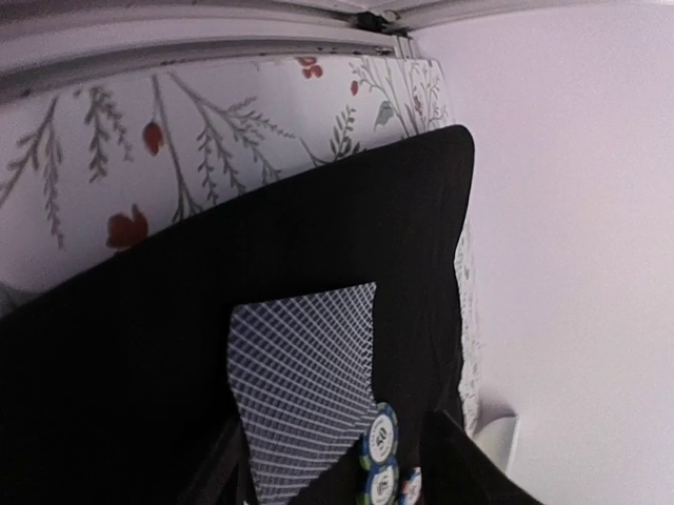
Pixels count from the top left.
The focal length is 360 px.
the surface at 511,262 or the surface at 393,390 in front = the surface at 393,390
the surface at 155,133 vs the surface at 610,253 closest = the surface at 155,133
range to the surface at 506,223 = 35.8 cm
